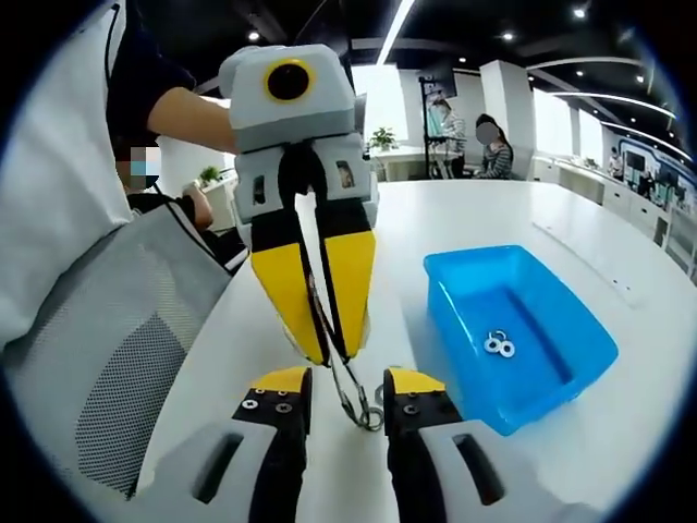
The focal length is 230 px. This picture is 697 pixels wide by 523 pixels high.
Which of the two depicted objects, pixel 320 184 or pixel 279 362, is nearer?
pixel 320 184

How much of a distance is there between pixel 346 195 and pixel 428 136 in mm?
1973

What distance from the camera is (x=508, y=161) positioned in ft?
4.938

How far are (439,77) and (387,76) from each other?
2.846m

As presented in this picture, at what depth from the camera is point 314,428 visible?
129mm

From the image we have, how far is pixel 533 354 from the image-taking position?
0.140 meters

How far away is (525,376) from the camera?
0.413 feet

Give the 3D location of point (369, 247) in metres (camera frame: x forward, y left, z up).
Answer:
(0.091, -0.008, 0.007)

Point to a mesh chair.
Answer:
(132,361)

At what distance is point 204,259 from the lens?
293 millimetres

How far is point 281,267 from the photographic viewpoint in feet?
0.277

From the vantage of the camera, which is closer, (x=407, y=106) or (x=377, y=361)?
(x=377, y=361)

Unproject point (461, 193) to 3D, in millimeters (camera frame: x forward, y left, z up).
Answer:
(576, -317, 206)

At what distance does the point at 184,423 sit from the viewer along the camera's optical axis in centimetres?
12.1

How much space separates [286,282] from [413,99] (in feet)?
15.791

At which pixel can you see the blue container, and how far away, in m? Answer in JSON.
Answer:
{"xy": [545, 295], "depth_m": 0.159}

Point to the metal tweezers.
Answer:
(317, 274)

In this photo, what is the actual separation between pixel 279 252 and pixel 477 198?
597 millimetres

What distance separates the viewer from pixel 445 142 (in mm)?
1799

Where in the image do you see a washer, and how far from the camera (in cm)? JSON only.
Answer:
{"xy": [370, 416], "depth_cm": 13.3}

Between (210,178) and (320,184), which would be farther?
(210,178)
